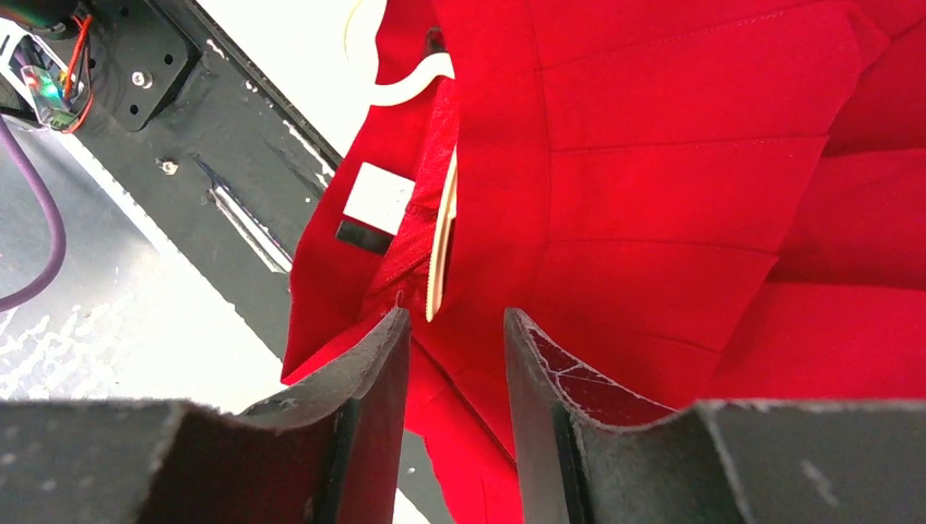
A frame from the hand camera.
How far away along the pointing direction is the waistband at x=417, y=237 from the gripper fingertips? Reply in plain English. To be level with the waistband at x=417, y=237, the gripper must still advance 84 mm.
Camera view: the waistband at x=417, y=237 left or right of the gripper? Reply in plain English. To grasp the waistband at x=417, y=237, the jaws have to slide left.
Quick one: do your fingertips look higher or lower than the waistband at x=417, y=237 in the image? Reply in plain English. The fingertips are lower in the image.
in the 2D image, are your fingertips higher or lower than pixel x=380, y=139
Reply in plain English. The fingertips are lower in the 2D image.
